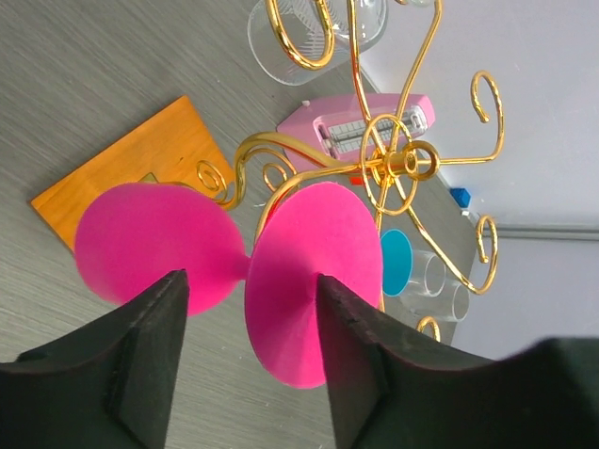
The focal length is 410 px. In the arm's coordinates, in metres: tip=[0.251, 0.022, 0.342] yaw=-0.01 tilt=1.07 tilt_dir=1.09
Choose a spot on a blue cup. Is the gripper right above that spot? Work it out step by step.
Blue cup: pixel (396, 248)
Spot straight below the gripper: (248, 276)
Error right in the image ≈ 0.391 m
Error up in the image ≈ 0.000 m
Image right, in the arm's axes = (cos(yaw), sin(yaw)) = (cos(-0.01), sin(-0.01)) = (1.000, -0.010)
Image up, in the arm's axes = (-sin(yaw), cos(yaw)) = (0.010, 1.000)
Move = error right × image right + error up × image up = 0.391 × (1.000, -0.010) + 0.000 × (0.010, 1.000) = (0.391, -0.004) m
New position = tip + move = (0.251, 0.022) + (0.391, -0.004) = (0.642, 0.018) m
Length of the move = √(0.391² + (-0.004)²) = 0.391 m
Lined up (within 0.02 m)? 0.391 ≥ 0.02, so no
